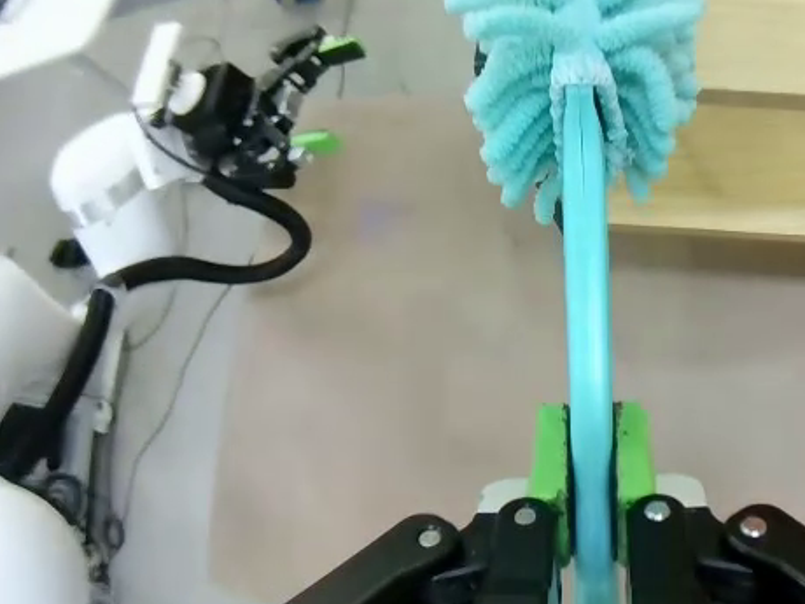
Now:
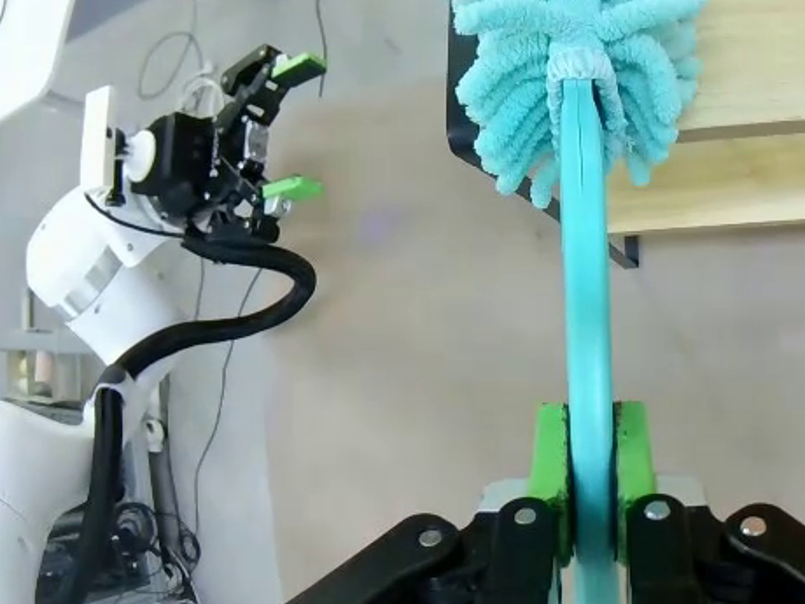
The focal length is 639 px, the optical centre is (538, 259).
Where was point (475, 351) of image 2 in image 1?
[442, 342]
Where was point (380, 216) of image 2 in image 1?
[379, 211]
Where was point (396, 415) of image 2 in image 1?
[357, 393]
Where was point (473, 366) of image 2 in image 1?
[438, 356]
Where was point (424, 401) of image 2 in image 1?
[386, 383]
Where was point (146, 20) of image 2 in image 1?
[179, 17]
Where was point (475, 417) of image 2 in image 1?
[431, 403]
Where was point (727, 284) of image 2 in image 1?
[680, 311]
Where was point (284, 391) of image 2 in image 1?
[255, 357]
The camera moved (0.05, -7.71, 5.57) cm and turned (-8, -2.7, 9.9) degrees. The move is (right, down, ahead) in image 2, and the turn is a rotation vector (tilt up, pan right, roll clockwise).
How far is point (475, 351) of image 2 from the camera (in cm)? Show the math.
Same point in image 1: (442, 342)
Lens distortion: small
With the camera's turn undone = (442, 342) rotated by (8, 2.7, -9.9) degrees = (481, 265)
Parallax in y = 265 − 351 = -86 px
Pixels from centre = 265 − 259 = 6 px
Depth = (focal length × move down − pixels from centre × move ahead) ÷ parallax = (639 × (-7.71) − 6 × 5.57) ÷ (-86) = (-4926.69 − 33.42) ÷ (-86) = -4960.11 ÷ (-86) = 57.7 cm
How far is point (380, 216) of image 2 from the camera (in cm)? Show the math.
Same point in image 1: (379, 211)
Lens distortion: small
With the camera's turn undone = (379, 211) rotated by (8, 2.7, -9.9) degrees = (394, 147)
Parallax in y = 147 − 216 = -69 px
Pixels from centre = 147 − 259 = -112 px
Depth = (focal length × move down − pixels from centre × move ahead) ÷ parallax = (639 × (-7.71) − (-112) × 5.57) ÷ (-69) = (-4926.69 − (-623.84)) ÷ (-69) = -4302.85 ÷ (-69) = 62.4 cm
